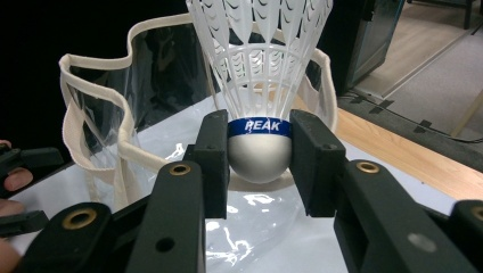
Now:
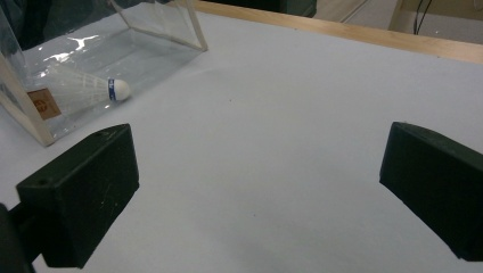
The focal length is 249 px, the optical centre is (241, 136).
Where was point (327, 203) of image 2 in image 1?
out of view
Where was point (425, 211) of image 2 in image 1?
on the gripper
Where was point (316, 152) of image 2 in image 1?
out of view
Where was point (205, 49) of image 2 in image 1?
hidden
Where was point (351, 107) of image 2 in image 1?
out of view
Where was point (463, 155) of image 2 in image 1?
on the gripper
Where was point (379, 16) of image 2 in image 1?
[456, 73]
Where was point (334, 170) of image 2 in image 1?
out of view
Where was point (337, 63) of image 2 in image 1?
out of view
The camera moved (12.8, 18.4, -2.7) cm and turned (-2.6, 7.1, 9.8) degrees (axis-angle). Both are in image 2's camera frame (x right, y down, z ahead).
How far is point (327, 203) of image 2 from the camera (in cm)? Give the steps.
Same point in image 1: out of view, so can't triangulate
Depth ≈ 19.3 cm
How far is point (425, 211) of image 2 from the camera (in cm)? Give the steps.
Same point in image 1: it moves with the camera, so can't triangulate
Depth ≈ 7.5 cm
